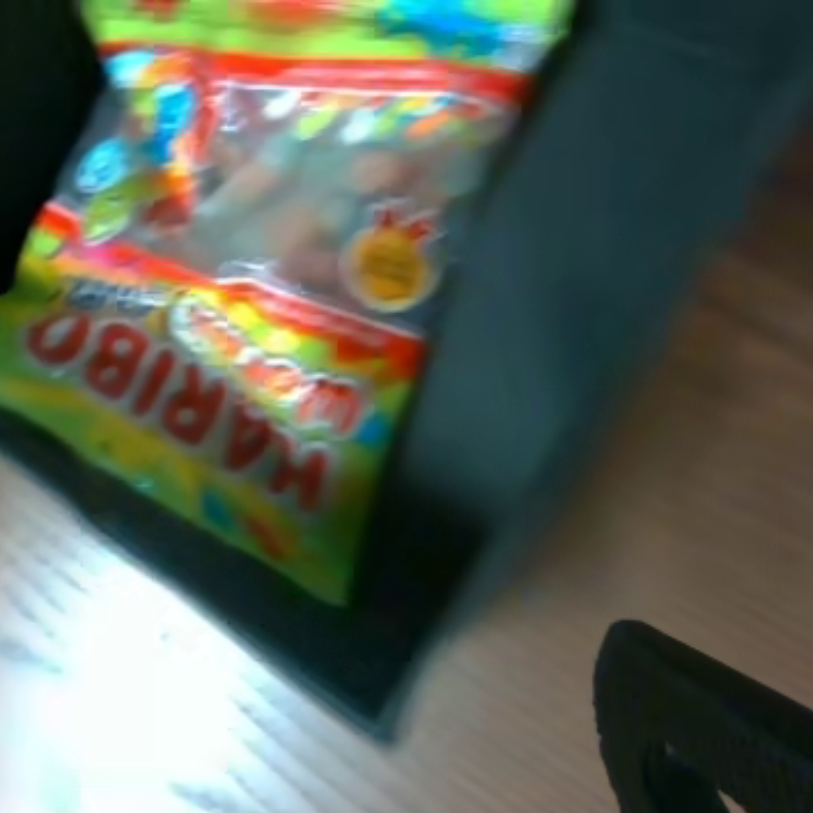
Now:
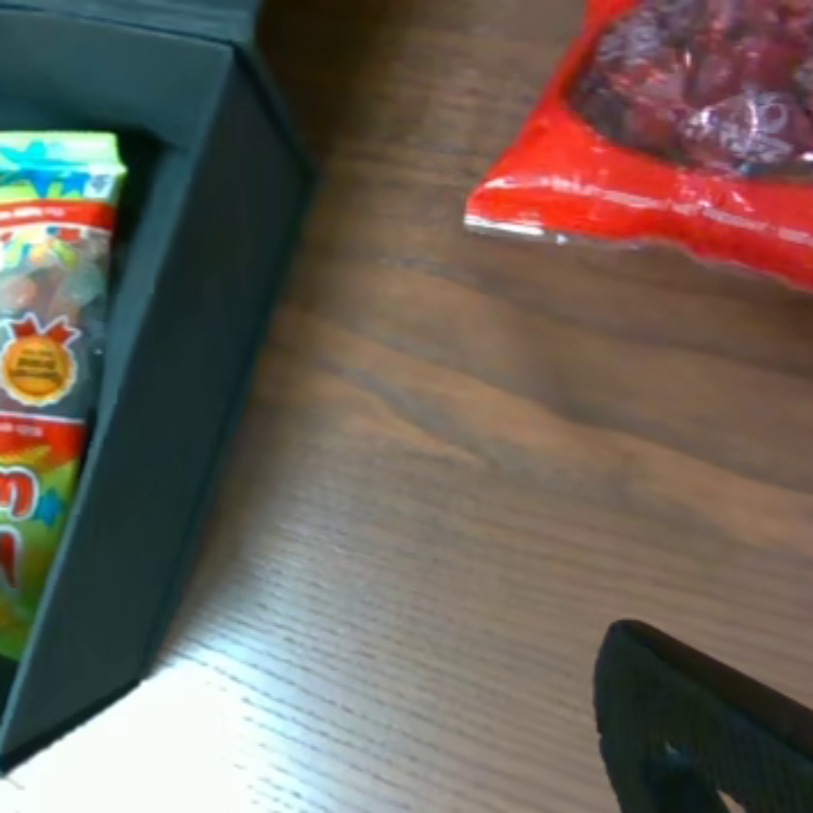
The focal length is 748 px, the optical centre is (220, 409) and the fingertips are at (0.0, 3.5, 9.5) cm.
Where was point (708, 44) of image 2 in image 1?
out of view
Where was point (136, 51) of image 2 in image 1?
out of view
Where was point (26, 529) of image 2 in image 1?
[345, 451]
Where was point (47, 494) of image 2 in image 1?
[373, 416]
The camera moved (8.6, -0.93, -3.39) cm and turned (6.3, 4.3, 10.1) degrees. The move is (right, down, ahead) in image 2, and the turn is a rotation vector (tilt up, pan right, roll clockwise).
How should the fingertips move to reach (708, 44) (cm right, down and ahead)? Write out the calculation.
Match in image 1: out of view, so can't triangulate
Depth by eye ≈ 18.1 cm
Right of the camera ≈ 12.0 cm
Down from the camera ≈ -9.0 cm
Offset = (right, down, depth) - fingertips = (12.0, -9.0, 18.1) - (0.0, 3.5, 9.5) = (12.0, -12.5, 8.6) cm
If I closed now, would that point be between the fingertips? no
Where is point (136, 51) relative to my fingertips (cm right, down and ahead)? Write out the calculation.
Match in image 1: out of view, so can't triangulate
Depth by eye ≈ 19.0 cm
Right of the camera = (x - centre x) · depth / focal length = (136 - 220) · 19.0 / 748 = -2.1 cm
Down from the camera = (y - centre y) · depth / focal length = (51 - 409) · 19.0 / 748 = -9.1 cm
Offset = (right, down, depth) - fingertips = (-2.1, -9.1, 19.0) - (0.0, 3.5, 9.5) = (-2.1, -12.6, 9.5) cm
If I closed now, would that point be between the fingertips? no
